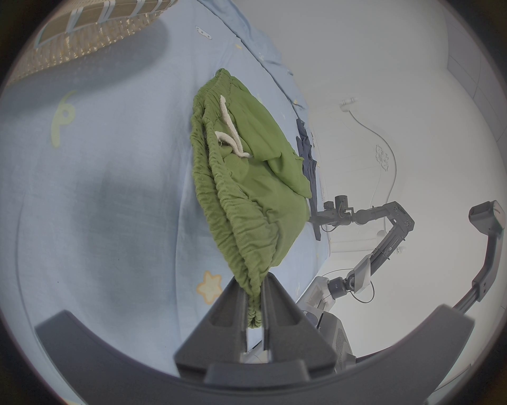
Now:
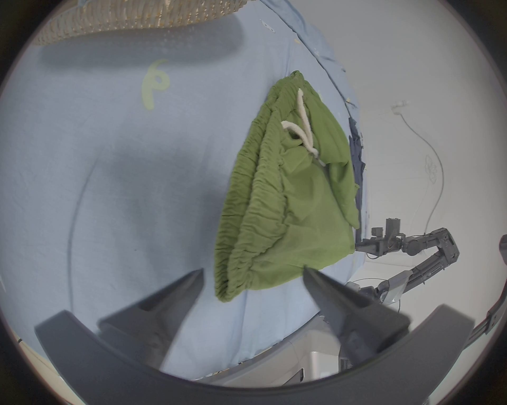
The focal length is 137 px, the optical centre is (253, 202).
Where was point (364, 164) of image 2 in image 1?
[315, 162]
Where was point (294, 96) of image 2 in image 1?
[218, 104]
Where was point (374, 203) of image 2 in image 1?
[330, 197]
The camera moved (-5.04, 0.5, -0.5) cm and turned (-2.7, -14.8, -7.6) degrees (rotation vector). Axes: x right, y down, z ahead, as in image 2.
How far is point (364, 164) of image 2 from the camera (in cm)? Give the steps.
Same point in image 1: (315, 162)
Lens distortion: too large to triangulate
Depth ~ 70.9 cm
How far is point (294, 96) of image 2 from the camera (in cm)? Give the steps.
Same point in image 1: (218, 104)
Lens distortion: too large to triangulate
Depth ~ 15.7 cm
